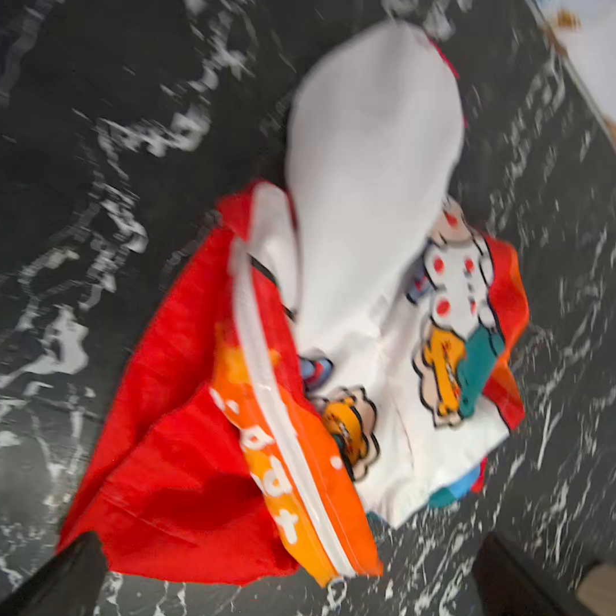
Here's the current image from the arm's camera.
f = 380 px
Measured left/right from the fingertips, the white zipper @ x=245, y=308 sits 1.1 in to the left.
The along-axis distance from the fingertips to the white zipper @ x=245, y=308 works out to 5.5 in.
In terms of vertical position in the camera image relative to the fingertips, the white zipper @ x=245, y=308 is further up.
